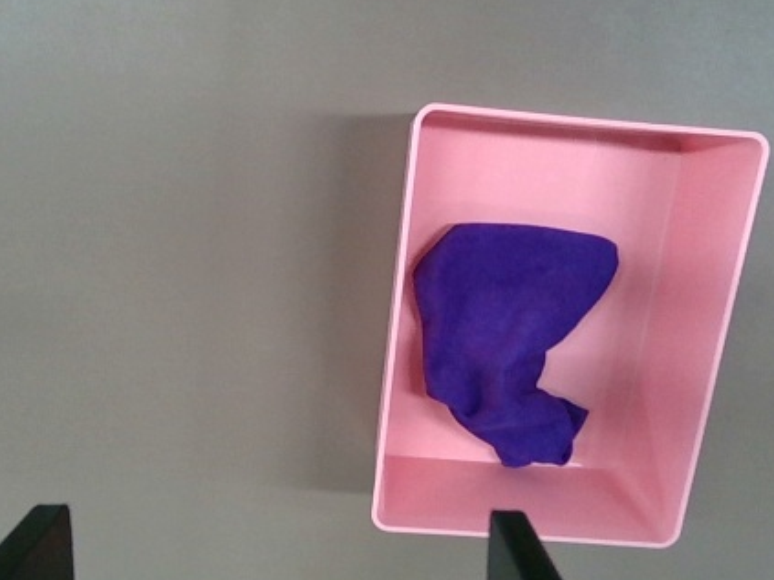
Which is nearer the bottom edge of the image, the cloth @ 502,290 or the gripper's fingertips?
The gripper's fingertips are closer to the bottom edge than the cloth @ 502,290.
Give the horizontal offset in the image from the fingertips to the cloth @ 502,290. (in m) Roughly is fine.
That's 0.15 m to the right.
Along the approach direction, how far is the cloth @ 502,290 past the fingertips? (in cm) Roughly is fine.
Approximately 40 cm.
